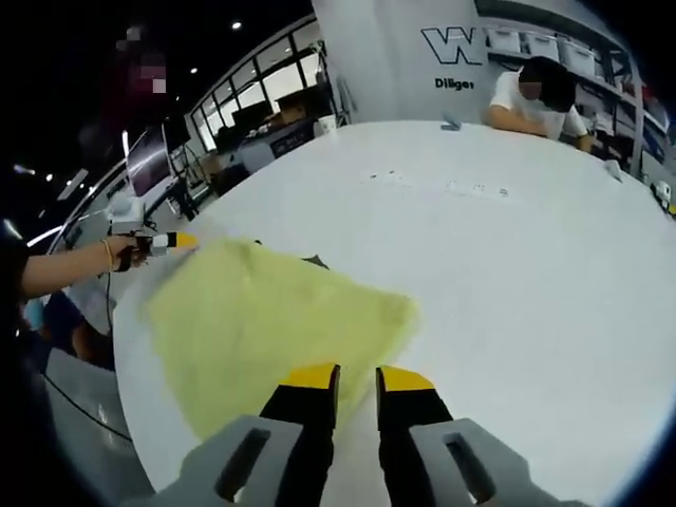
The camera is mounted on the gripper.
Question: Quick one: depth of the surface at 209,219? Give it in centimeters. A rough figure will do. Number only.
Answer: 48

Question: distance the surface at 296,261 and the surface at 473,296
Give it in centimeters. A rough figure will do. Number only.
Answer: 19

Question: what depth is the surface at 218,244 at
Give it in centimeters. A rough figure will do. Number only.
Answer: 35

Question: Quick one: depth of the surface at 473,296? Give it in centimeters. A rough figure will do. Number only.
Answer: 17

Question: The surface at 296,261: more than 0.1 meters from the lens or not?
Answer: Yes.

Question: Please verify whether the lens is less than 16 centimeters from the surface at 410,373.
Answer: Yes.

